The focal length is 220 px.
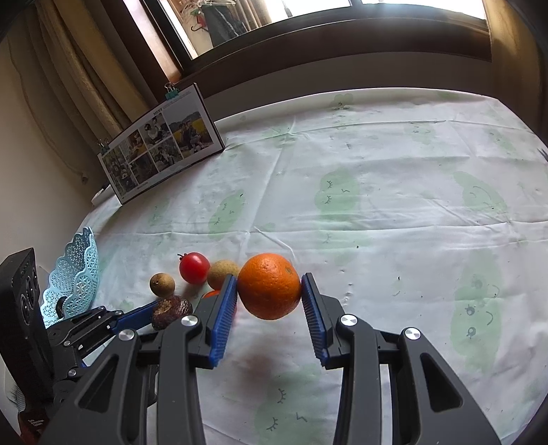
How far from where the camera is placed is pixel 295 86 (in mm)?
573

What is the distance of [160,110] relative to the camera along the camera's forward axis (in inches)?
12.94

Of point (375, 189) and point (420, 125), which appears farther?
point (420, 125)

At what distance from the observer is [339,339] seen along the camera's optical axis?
71 mm

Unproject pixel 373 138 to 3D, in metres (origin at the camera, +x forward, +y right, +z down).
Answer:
(0.237, 0.125, -0.105)

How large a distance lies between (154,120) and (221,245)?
30.9cm

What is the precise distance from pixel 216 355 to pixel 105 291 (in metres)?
0.286

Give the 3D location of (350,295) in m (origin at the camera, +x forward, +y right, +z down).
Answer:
(0.133, 0.051, 0.049)

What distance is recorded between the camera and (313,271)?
15.6cm

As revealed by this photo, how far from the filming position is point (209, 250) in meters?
0.212

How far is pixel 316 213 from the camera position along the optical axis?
0.194 m

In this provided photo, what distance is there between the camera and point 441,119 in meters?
0.217

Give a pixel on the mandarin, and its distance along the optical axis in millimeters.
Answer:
(269,286), 109 millimeters

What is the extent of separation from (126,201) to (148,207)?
14.3cm

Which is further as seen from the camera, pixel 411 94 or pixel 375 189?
pixel 411 94

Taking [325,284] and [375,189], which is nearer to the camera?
[325,284]

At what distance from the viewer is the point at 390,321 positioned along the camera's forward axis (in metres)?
0.111

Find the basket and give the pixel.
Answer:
(75, 277)

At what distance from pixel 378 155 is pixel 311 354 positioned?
0.209 m
